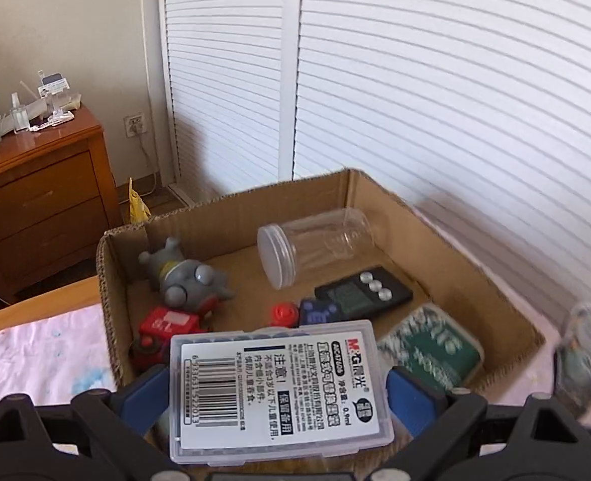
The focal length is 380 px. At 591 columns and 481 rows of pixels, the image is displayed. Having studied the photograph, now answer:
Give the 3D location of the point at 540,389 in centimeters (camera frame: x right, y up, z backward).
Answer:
(21.1, -11.9, -25.0)

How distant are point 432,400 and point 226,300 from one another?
0.205 metres

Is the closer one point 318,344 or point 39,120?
point 318,344

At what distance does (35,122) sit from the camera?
2.991ft

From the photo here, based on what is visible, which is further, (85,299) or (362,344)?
(85,299)

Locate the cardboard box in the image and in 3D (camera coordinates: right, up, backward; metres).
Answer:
[473, 271], at (0.131, -0.020, -0.255)

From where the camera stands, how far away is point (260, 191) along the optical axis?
0.336m

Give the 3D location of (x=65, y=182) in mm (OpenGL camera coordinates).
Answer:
(-625, 174, -882)

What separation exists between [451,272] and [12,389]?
14.85 inches

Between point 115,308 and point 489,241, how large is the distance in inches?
18.92

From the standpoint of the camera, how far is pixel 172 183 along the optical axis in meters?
1.526

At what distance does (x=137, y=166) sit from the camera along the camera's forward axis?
1.415 m

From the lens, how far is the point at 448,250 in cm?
27.6

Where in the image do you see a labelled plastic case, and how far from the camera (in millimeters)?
(280, 392), 132 millimeters

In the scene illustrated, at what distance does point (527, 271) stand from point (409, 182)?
23.1cm

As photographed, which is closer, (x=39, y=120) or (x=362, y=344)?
(x=362, y=344)

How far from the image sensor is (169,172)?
1.500 meters

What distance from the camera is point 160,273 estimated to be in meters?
0.280

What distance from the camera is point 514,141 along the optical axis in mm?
407
